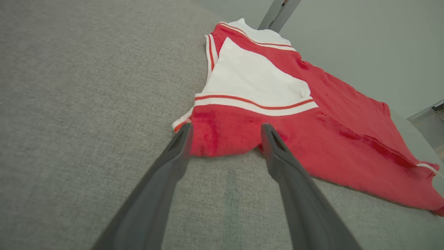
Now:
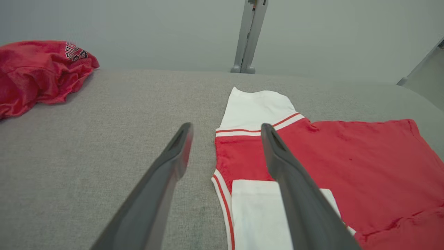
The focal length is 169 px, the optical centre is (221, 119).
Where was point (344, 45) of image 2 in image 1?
[366, 63]
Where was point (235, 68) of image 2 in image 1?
hidden
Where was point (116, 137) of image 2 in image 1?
[96, 22]
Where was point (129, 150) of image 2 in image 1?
[108, 41]
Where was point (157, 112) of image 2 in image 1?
[159, 22]
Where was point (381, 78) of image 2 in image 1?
hidden
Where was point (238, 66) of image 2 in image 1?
hidden
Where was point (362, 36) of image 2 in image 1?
[385, 61]
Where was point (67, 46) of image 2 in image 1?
out of view
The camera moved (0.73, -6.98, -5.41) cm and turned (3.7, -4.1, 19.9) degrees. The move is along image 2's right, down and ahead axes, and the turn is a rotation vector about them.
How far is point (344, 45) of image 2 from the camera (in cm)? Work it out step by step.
Same point in image 1: (366, 63)
Lens distortion: too large to triangulate
Depth ≈ 71.8 cm
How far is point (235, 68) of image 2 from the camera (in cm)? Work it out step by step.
Same point in image 1: hidden, so can't triangulate
Depth ≈ 71.0 cm
